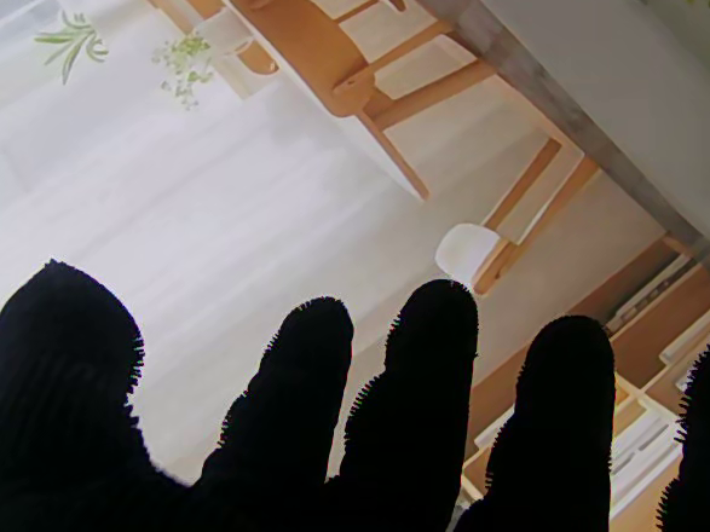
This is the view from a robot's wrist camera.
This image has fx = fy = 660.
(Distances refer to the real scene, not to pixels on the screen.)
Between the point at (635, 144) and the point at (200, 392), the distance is 12.2 inches.
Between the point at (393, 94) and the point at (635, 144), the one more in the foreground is the point at (635, 144).
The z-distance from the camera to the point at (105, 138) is 20.8 inches.
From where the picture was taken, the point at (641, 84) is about 11.2 inches away.
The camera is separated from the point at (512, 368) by 17.5 inches.
